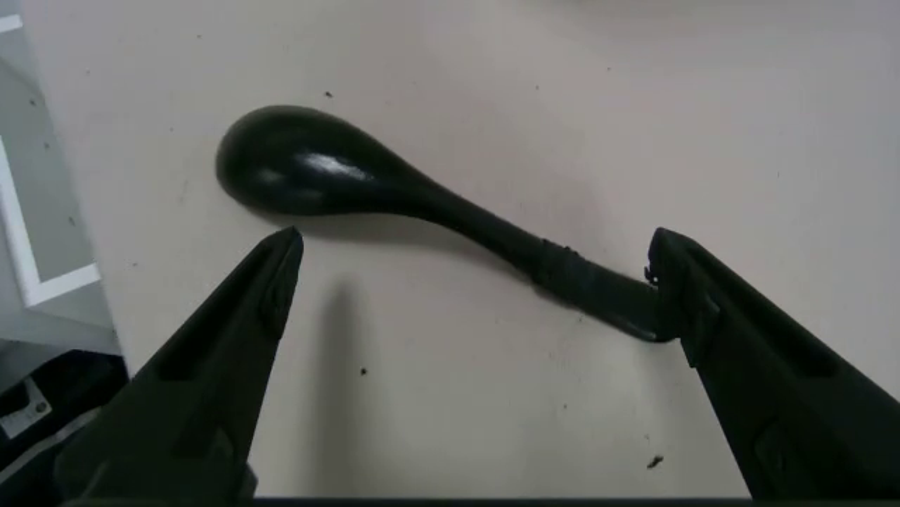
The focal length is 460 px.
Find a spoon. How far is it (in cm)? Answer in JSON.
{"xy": [301, 164], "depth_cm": 12.9}
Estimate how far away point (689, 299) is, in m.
0.10
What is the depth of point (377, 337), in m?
0.14
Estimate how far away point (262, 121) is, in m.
0.13
